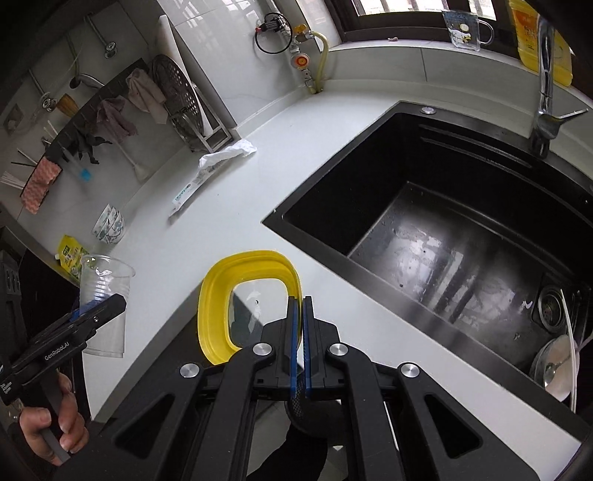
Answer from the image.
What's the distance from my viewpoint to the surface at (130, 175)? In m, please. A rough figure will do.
About 0.59 m.
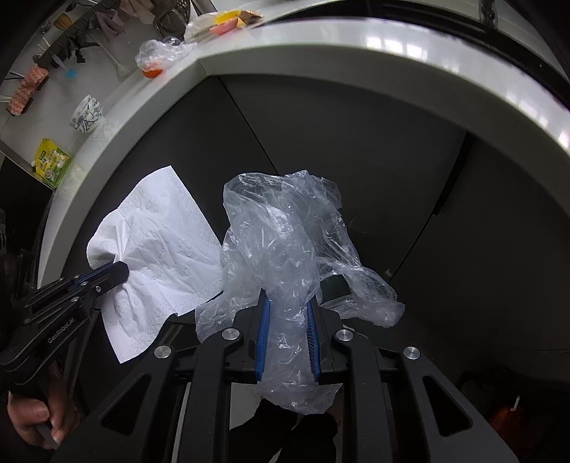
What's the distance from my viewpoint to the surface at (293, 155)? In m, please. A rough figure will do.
About 0.37 m.
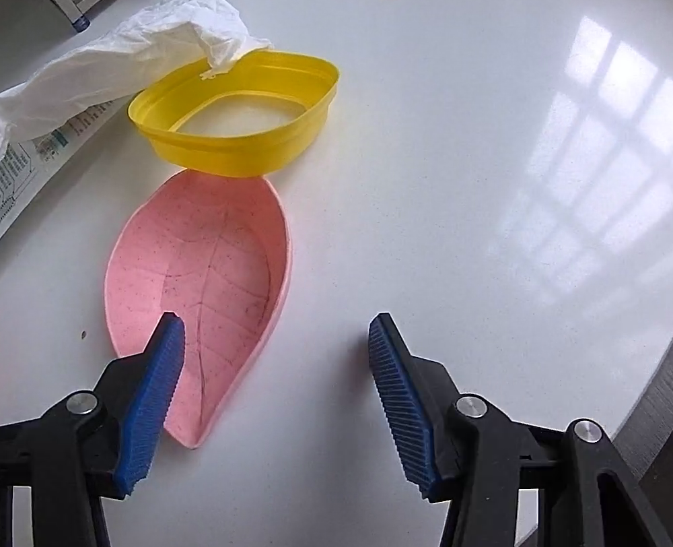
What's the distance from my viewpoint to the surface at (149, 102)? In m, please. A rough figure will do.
About 0.13 m.
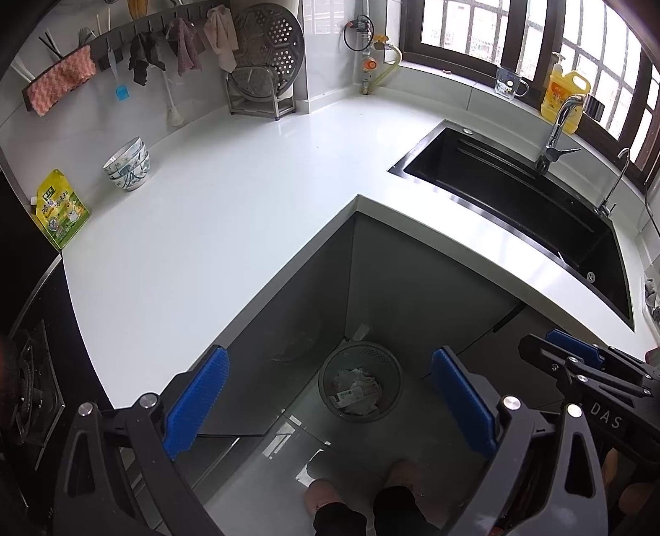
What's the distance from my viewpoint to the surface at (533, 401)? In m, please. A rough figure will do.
About 0.49 m.
